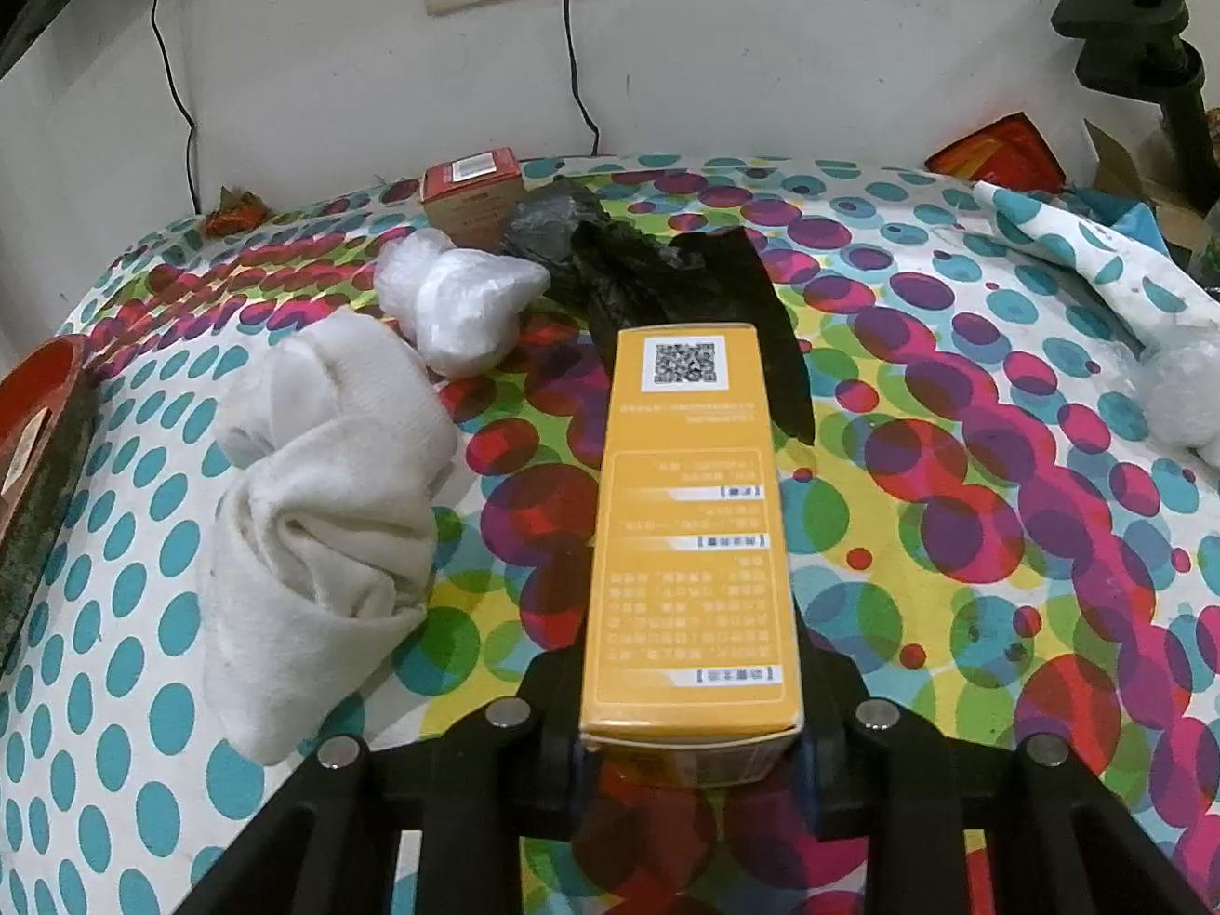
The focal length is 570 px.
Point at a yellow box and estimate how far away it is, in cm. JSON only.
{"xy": [692, 696], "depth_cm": 7.3}
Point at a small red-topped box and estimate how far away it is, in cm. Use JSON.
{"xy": [470, 197], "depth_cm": 21.2}
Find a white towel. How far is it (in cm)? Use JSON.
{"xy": [315, 563], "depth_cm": 9.2}
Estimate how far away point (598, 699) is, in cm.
7.3
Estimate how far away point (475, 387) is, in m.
0.190
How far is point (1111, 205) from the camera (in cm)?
25.3
